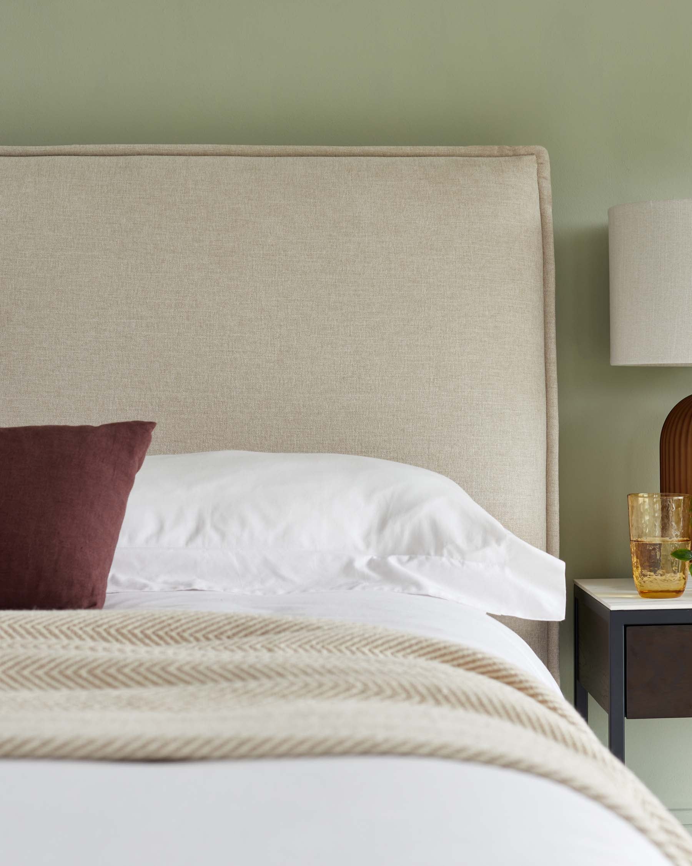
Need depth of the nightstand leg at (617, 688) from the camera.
It's roughly 167.7 cm from the lens.

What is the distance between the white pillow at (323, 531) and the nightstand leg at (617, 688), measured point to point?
Straight line: 49.9 cm.

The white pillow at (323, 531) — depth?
Estimated at 152.4 cm.

